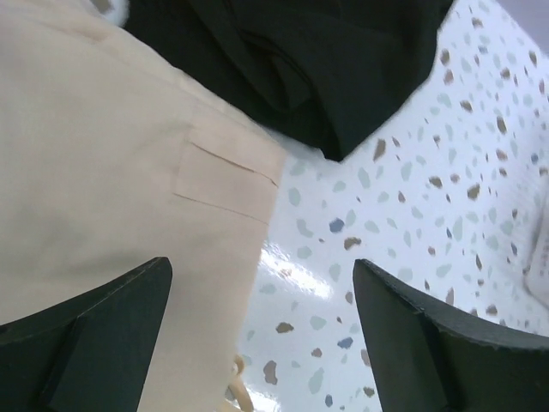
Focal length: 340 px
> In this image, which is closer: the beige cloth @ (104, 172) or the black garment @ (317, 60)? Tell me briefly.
Going with the beige cloth.
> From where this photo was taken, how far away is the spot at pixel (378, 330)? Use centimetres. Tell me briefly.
Depth: 11.0 cm.
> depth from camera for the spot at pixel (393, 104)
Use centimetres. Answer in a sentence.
It's roughly 28.8 cm from the lens.
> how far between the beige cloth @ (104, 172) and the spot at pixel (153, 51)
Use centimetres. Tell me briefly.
About 8.1 cm apart.
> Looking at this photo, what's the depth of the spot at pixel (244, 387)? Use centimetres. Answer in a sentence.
It's about 25.4 cm away.
